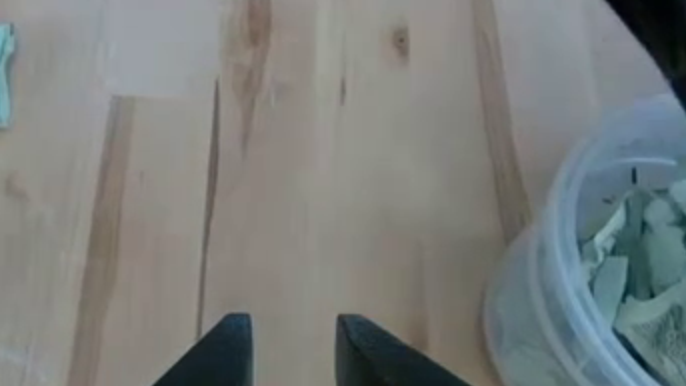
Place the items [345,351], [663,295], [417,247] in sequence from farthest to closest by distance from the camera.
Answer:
[417,247], [663,295], [345,351]

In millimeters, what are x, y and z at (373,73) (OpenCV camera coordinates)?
(12, -53, 302)

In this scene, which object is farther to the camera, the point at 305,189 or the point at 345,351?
the point at 305,189

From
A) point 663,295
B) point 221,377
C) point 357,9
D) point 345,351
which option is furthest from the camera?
point 357,9

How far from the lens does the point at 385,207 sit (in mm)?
272

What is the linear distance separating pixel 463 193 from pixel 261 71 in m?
0.102

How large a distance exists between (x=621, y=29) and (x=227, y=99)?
19.9 centimetres

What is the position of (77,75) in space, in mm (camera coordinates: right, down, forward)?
(-114, -51, 269)

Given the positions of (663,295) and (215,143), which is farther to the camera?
(215,143)

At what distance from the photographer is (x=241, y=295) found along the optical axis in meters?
0.241

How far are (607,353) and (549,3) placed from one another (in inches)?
8.83

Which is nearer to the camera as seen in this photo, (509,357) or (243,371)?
(243,371)

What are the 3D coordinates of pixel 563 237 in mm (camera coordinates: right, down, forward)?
(57, 12, 182)

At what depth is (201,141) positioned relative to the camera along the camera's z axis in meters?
0.268

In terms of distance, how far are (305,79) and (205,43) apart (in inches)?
1.88

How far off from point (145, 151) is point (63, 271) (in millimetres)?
60

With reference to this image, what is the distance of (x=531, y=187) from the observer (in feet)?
0.957

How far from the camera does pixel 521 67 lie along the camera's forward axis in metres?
0.322

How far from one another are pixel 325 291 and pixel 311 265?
0.012 meters

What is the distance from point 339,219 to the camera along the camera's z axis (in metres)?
0.265

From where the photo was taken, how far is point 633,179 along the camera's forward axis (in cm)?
20.4

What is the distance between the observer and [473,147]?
0.967 feet

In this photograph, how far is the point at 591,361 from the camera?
17.8 cm
